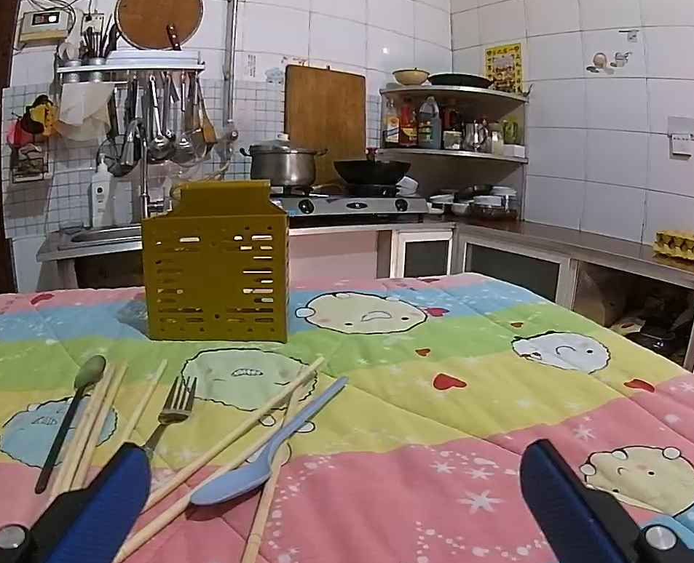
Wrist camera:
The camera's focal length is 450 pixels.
Estimate the camera's range to the pot @ <288, 166>. Use cm. Round it. Return JSON.
=> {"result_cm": 158}
Let me check the distance from the green handle @ <91, 372> to the yellow slotted utensil holder @ <215, 264>. Use cm. Round it. Return JSON.
=> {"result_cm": 17}
Of the dark-handled spoon @ <70, 417> and the green handle @ <91, 372>, which sits deeper in the scene? Return JSON.
=> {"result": "green handle"}
hey which is further back, the yellow slotted utensil holder @ <215, 264> or the colourful cartoon quilt @ <476, 417>
Return JSON.
=> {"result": "yellow slotted utensil holder"}
What is the direct line distance between the dark-handled spoon @ <70, 417> and the light blue spoon @ <261, 462> (cm)? Round it. Return JSON.
=> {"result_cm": 16}
What's the range from the camera to the light blue spoon @ <261, 462> (cm)? Round it. Return JSON.
=> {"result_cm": 24}
Distance of the surface at <186, 452> from the lens (cm)? Round it. Return JSON.
=> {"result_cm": 26}
what depth is the surface at <683, 452> at
Use cm. Round it. Return JSON.
=> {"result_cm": 23}
